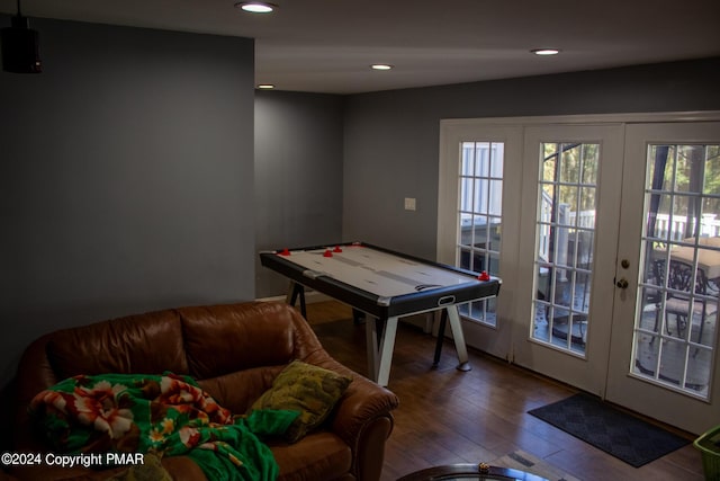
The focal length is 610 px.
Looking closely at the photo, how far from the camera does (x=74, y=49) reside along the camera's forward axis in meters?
2.79

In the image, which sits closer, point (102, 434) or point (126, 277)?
point (102, 434)

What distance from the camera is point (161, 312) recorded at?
3.03m

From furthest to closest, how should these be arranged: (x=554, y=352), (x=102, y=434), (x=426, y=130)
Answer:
1. (x=426, y=130)
2. (x=554, y=352)
3. (x=102, y=434)

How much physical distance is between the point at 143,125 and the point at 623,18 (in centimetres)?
220

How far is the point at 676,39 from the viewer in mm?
2793

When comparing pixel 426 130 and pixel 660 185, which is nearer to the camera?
pixel 660 185

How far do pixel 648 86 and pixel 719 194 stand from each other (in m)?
0.79

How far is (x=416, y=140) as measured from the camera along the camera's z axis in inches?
218

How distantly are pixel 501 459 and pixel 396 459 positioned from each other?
1.91ft

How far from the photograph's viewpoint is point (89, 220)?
115 inches

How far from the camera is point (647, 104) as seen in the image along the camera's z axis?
3.77 metres

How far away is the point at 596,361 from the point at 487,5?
9.48ft

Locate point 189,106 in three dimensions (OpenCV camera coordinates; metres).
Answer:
(-0.87, -0.68, 3.12)

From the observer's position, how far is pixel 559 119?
4.26 metres

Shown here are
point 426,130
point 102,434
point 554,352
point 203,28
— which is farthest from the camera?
point 426,130

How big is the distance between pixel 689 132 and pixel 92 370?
3.43 m

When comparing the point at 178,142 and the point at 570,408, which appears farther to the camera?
the point at 570,408

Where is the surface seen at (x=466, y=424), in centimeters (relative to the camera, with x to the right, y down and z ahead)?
(66, 114, 379)

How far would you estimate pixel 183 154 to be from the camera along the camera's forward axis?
3135 mm

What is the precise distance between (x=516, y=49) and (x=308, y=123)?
3.42 metres

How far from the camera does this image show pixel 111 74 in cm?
289

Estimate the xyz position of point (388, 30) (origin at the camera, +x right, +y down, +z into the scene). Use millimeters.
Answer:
(124, -905, 2643)
